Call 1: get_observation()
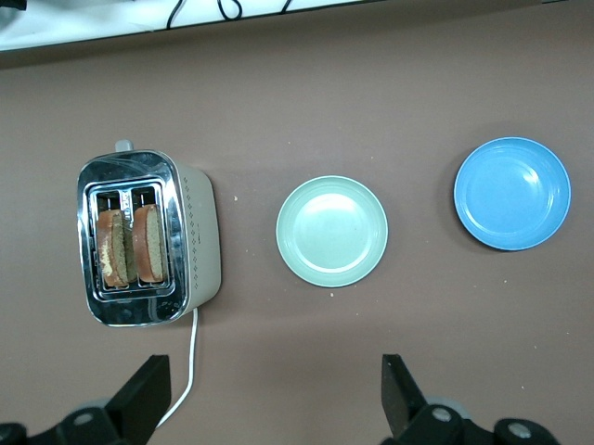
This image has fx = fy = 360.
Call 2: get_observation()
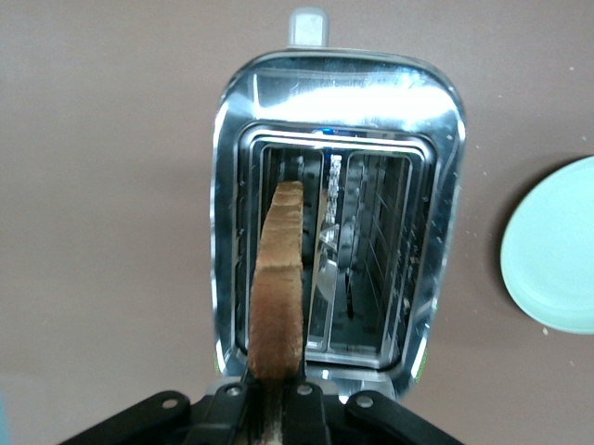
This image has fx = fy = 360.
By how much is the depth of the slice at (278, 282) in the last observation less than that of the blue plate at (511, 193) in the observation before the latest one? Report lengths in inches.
20.1 inches.
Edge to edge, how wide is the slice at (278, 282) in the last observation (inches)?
0.7 inches.
